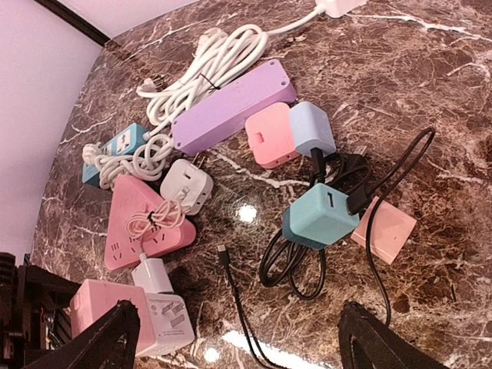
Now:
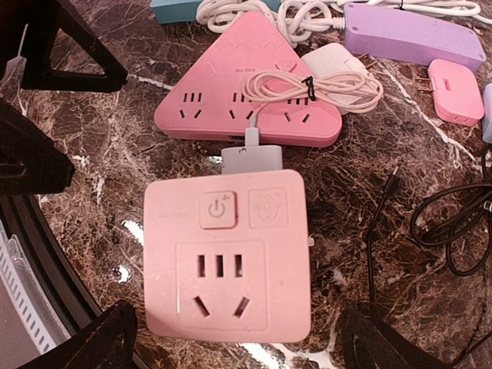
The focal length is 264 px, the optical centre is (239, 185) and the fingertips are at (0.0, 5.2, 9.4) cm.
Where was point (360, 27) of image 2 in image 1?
[181, 140]
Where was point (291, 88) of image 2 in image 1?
[146, 223]
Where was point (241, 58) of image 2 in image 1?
[124, 212]
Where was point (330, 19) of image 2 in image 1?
[169, 142]
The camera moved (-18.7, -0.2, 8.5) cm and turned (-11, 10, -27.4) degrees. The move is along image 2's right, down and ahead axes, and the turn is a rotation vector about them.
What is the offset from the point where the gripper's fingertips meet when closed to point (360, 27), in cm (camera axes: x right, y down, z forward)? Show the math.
Match in image 1: (181, 140)
Lens distortion: too large to triangulate
Depth ~ 19.7 cm
Right of the camera ~ 11.3 cm
Down from the camera ~ -14.7 cm
From the fingertips = (right, down, depth) - fingertips = (11.3, -14.7, 19.7) - (0.0, 5.2, 9.4) = (11.3, -19.9, 10.3) cm
Would closing now pinch that exact spot? no
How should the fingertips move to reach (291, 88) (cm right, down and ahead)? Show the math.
Match in image 1: (146, 223)
Lens distortion: small
With the camera's turn undone = (146, 223) rotated by (11, -10, 27.4) degrees = (95, 112)
Parallax in x = 95 - 291 = -196 px
Pixels from centre = 95 - 239 = -144 px
Depth = (focal length * move right - pixels from centre * move ahead) / parallax = (264 * (-18.7) - (-144) * 8.5) / (-196) = (-4936.8 - (-1224)) / (-196) = -3712.8 / (-196) = 18.9 cm
Right of the camera ~ 4.0 cm
Down from the camera ~ -7.4 cm
From the fingertips = (right, down, depth) - fingertips = (4.0, -7.4, 18.9) - (0.0, 5.2, 9.4) = (4.0, -12.6, 9.5) cm
Would closing now pinch that exact spot? no
